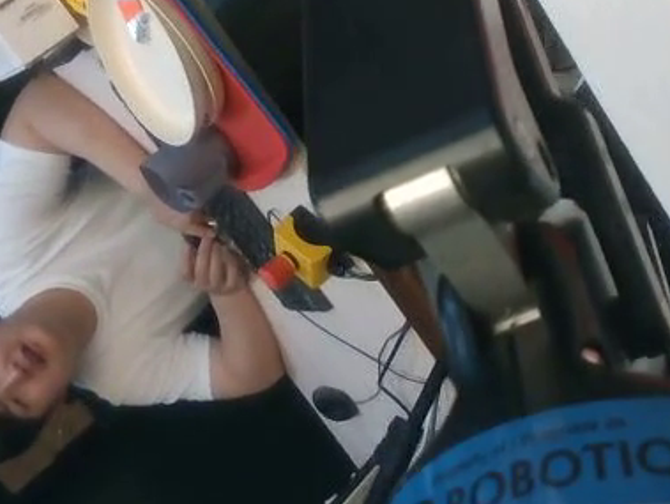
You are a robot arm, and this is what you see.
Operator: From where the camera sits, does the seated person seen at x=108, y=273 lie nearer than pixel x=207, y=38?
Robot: no
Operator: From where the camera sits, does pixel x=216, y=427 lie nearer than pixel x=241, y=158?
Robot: no
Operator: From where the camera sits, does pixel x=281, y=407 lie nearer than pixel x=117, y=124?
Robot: no
